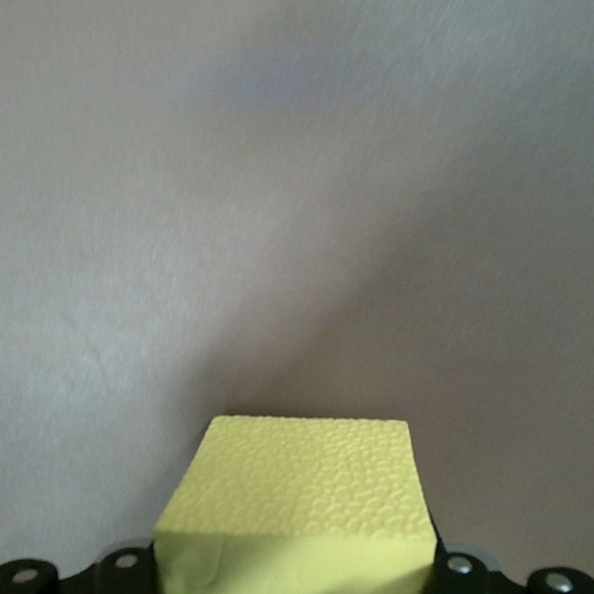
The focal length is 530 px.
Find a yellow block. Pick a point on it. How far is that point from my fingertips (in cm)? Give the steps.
Where the fingertips would meet: pixel (306, 530), depth ~ 16.4 cm
Yellow block: pixel (294, 535), depth ~ 10.9 cm
Forward = object depth - fingertip depth = 10.9 - 16.4 = -5.5 cm
Right of the fingertips ~ 0.1 cm
Down from the fingertips ~ -2.0 cm
Distance = sqrt(forward**2 + right**2 + down**2) = sqrt((-5.5)**2 + 0.1**2 + (-2.0)**2) = 5.9 cm
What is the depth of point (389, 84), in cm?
14.9
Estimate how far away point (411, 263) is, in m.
0.16
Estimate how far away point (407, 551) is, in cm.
11.0
